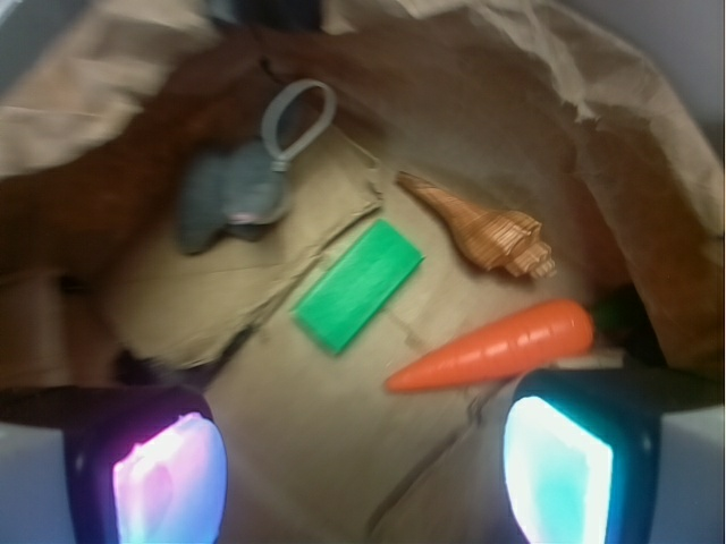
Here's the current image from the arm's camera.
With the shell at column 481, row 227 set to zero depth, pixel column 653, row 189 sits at -5.1 cm.
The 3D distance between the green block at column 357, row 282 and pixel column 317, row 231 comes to 3.7 cm.
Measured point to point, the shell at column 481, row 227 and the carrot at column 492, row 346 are 5.3 cm apart.
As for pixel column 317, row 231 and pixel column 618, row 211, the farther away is pixel column 317, row 231.
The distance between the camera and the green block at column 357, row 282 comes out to 17.4 cm.
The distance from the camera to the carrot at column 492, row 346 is 16.4 cm.
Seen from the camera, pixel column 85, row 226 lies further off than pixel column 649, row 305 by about 3.9 cm.
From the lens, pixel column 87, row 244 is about 18.3 cm away.
